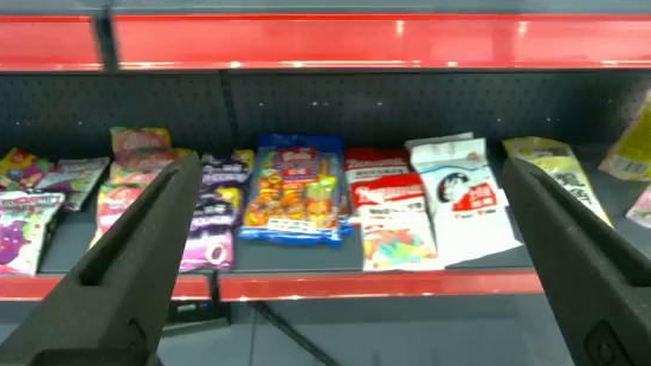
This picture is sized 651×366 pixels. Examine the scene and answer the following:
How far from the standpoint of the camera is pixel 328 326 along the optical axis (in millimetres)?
926

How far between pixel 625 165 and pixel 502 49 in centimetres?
59.2

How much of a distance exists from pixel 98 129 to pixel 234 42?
1.880 feet

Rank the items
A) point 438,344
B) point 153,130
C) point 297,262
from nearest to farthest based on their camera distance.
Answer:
point 297,262
point 153,130
point 438,344

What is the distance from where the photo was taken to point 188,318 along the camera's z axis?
89.7 cm

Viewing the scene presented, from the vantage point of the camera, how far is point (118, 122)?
0.73m

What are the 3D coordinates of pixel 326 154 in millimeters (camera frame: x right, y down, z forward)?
(-2, -51, 718)

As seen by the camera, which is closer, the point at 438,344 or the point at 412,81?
the point at 412,81

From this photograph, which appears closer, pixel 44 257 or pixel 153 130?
pixel 44 257

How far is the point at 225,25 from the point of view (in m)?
0.30

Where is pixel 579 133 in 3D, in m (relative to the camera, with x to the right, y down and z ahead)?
(0.508, -0.099, 0.788)

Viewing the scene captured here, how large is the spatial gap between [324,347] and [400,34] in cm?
77.2

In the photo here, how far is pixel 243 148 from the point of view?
773 millimetres

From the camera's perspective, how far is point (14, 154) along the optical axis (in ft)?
2.45

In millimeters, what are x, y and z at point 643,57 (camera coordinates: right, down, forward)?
(253, -100, 314)

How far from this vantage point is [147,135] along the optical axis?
74.3 cm

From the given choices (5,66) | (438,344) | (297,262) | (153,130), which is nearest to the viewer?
(5,66)

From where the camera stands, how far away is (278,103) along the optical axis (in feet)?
2.32

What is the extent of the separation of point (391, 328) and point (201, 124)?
629 millimetres

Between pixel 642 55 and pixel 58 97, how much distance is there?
82.3 centimetres

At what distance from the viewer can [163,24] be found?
11.60 inches

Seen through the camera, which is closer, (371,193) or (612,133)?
(371,193)

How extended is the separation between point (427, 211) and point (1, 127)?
31.63 inches
